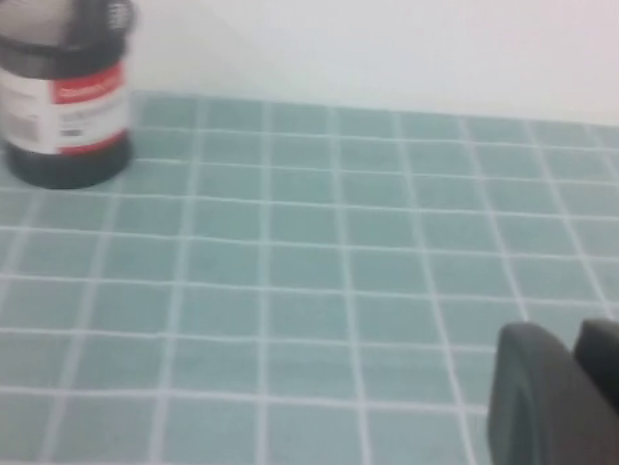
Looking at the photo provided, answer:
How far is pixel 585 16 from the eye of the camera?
60.3 cm

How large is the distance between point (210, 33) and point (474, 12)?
0.193 metres

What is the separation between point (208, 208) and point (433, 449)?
22.9 cm

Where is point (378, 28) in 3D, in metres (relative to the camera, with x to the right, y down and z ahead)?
(0.051, -0.151, 0.598)

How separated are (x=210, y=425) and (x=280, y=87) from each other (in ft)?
1.028

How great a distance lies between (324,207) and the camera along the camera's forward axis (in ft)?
1.812

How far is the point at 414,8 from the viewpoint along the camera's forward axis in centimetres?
59.1

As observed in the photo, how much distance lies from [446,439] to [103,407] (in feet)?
0.556

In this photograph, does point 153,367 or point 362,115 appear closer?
point 153,367

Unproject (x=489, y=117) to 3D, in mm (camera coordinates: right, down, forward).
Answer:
(142, -91, 649)

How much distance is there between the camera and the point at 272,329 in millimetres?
455

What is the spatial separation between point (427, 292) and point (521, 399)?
0.398 metres

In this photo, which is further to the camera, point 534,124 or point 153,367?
point 534,124

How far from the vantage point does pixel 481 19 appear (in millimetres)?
599

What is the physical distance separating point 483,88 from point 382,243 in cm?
17.6

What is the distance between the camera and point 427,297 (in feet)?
1.636

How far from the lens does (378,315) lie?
48.0 cm

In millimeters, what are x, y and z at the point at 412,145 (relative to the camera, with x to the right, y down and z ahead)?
(77, -65, 611)

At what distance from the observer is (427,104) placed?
637 millimetres

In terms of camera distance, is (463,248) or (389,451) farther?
(463,248)

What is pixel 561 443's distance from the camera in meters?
0.085
